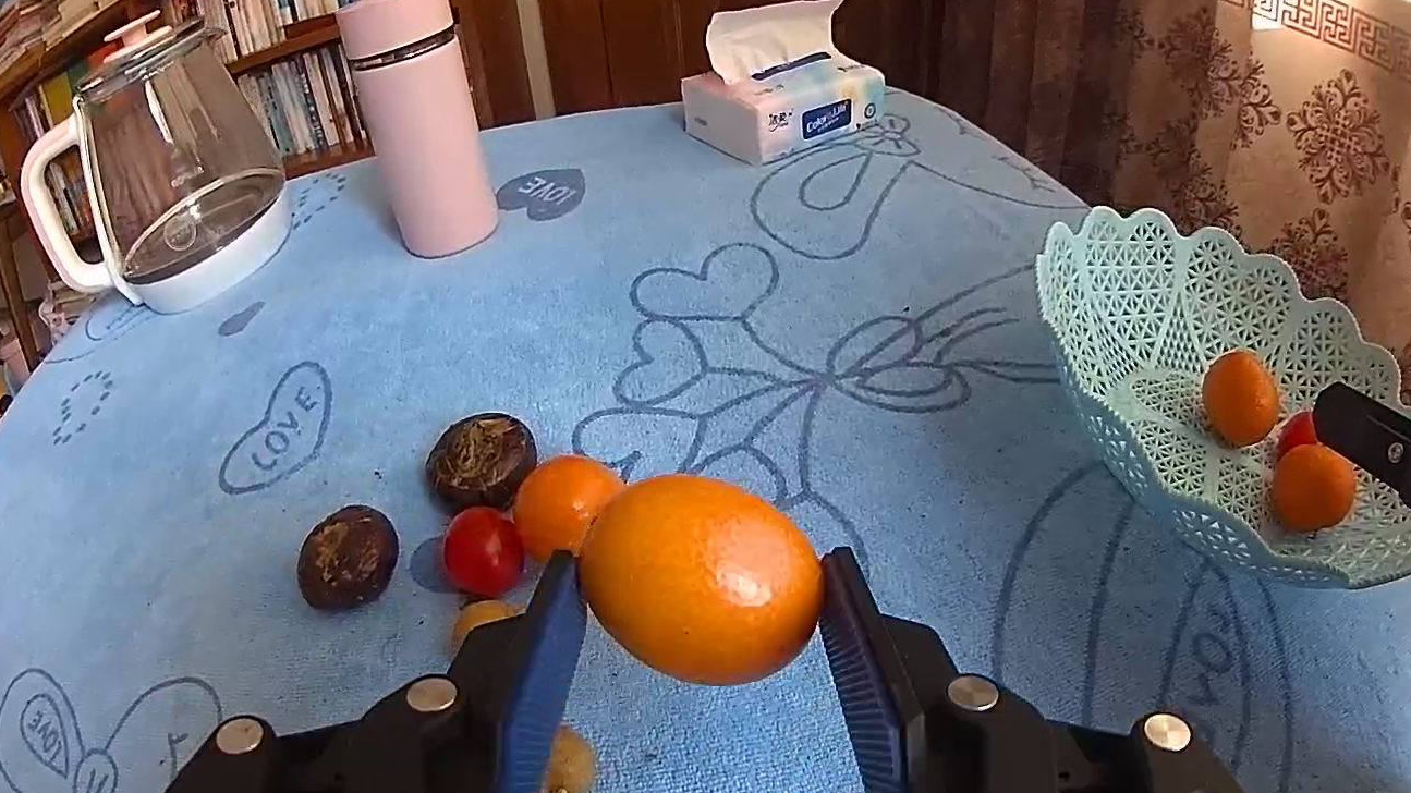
[request] A robot must reject the incorrect claim about distance to the camera. Which does it reject: the pink thermos is nearer or the orange kumquat is nearer?
[reply] The pink thermos is nearer.
[request] Would the cherry tomato at pixel (483,550) need a longer hook than the pink thermos to pull it in to the camera?
[reply] No.
[request] Of left or right, which half of the picture contains the pink thermos?
[reply] Left.
[request] If a list named the tissue box at pixel (782,101) as the bulky one and the orange kumquat as the compact one, would the list contain an error?
[reply] No.
[request] If the cherry tomato at pixel (483,550) were pushed directly toward the centre of the photo, which way would it move in the image, left or right?
[reply] Right.
[request] A person faces the camera. To push the orange kumquat toward the pink thermos, which way should they slide it, their left or right?
[reply] Right.
